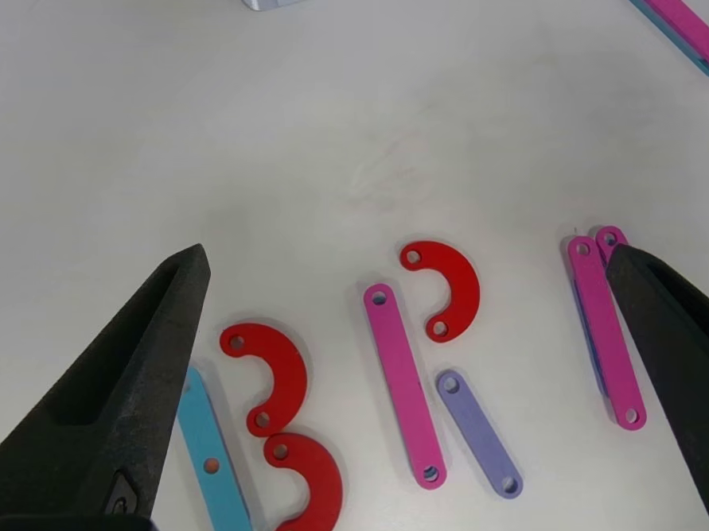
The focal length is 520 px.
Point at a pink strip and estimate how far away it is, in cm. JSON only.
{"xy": [379, 299], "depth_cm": 33.6}
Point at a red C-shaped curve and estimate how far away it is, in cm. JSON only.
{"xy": [251, 339], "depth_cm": 32.2}
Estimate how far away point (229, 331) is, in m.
0.323
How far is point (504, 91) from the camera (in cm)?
37.5
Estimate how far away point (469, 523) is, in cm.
31.9
